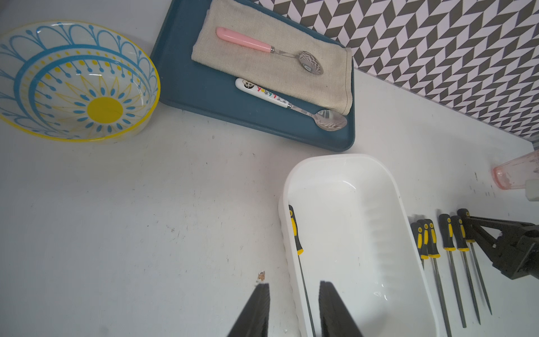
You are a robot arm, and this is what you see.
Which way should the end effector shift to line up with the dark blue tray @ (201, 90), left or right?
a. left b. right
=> a
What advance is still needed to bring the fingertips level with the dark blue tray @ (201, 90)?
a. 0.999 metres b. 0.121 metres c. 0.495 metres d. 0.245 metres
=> d
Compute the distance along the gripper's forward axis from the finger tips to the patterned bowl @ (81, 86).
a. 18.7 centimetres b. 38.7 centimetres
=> a
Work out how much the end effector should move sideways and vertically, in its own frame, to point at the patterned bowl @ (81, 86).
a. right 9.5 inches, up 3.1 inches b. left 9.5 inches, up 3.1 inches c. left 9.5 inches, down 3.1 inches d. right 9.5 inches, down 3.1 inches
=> b
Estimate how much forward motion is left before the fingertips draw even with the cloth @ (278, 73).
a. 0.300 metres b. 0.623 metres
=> a
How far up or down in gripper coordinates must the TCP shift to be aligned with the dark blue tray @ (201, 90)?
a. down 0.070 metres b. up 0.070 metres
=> b
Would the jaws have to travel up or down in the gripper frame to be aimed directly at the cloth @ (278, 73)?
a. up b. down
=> a
